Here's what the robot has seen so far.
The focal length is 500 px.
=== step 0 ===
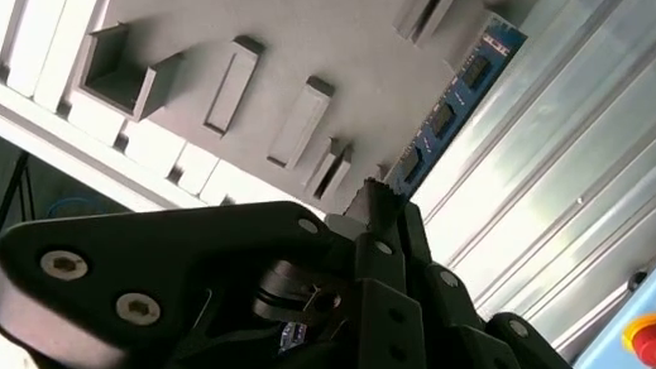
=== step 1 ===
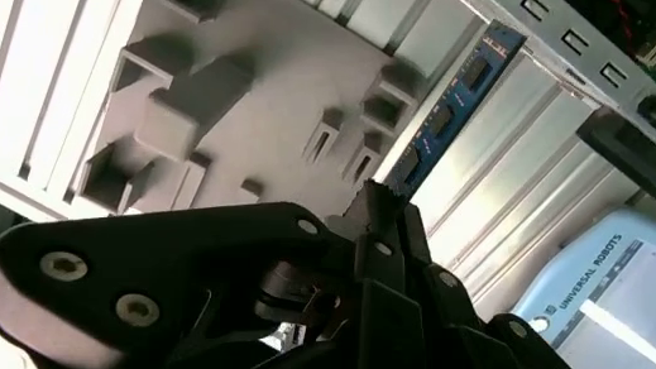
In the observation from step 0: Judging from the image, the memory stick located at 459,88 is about 6 cm long.
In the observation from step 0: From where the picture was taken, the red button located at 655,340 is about 33 cm away.
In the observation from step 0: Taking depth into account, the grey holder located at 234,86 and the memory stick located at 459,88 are 18 cm apart.
